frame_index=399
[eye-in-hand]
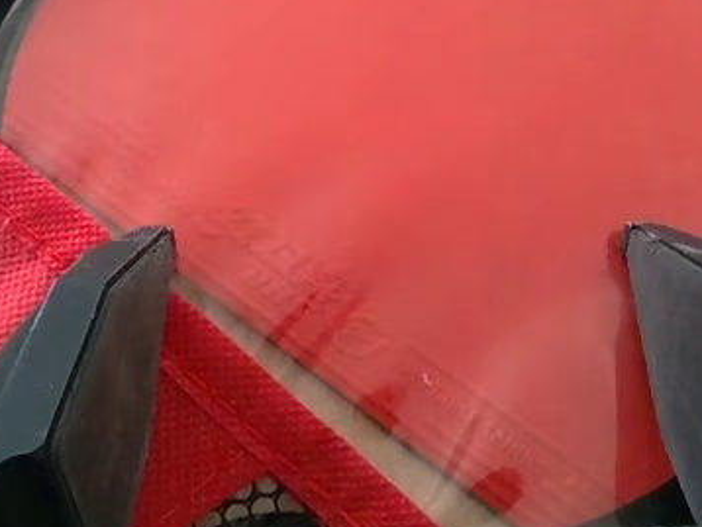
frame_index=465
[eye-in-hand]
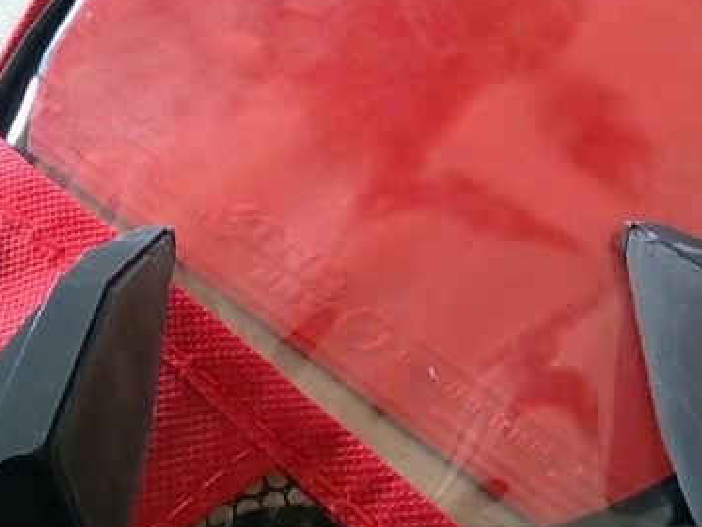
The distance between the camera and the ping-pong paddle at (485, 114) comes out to 13.4 cm.
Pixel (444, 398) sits 12.4 cm from the camera.
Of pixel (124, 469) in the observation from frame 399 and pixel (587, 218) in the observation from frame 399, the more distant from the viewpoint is pixel (587, 218) in the observation from frame 399.
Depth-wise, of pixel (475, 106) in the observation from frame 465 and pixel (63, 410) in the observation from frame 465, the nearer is pixel (63, 410) in the observation from frame 465.
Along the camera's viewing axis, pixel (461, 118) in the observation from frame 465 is 13.4 cm out.
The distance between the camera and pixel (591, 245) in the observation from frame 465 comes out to 12.7 cm.
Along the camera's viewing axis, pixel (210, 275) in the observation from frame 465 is 12.9 cm out.
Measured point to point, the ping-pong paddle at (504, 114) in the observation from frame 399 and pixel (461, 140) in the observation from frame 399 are 0.9 cm apart.
